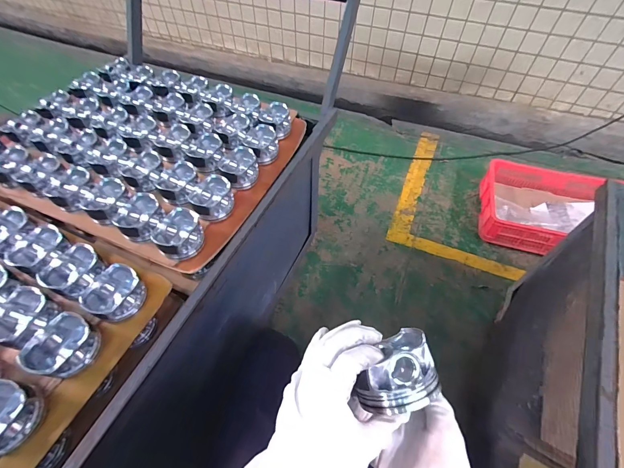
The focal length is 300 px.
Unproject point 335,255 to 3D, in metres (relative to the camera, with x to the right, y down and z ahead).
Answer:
(0.104, 0.095, 1.331)

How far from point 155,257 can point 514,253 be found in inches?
57.17

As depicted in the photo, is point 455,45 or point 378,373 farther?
point 455,45

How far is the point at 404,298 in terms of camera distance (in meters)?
1.22

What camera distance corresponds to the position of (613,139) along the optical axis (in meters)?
1.67

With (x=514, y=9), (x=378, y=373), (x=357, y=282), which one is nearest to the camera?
(x=378, y=373)

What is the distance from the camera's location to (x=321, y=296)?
1.24 metres

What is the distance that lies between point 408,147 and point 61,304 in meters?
1.68

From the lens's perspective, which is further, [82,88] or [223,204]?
[82,88]

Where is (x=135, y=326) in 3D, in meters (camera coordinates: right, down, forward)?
(-0.282, 0.148, 0.478)

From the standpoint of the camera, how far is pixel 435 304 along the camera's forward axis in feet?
4.01

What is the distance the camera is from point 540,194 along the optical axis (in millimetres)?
1469

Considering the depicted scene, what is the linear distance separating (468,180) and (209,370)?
154.7 cm

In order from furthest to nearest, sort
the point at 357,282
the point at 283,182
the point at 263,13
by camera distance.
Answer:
the point at 263,13, the point at 357,282, the point at 283,182

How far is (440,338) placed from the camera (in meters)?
1.16

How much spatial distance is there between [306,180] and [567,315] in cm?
67.6

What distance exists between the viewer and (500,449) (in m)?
0.60

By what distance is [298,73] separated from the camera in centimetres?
209.7

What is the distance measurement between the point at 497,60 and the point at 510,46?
0.268 feet

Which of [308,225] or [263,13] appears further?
[263,13]

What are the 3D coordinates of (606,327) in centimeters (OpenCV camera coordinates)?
(47.2, 15.0, 48.0)

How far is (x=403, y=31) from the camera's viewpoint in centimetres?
172.8

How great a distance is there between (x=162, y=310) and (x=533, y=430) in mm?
775
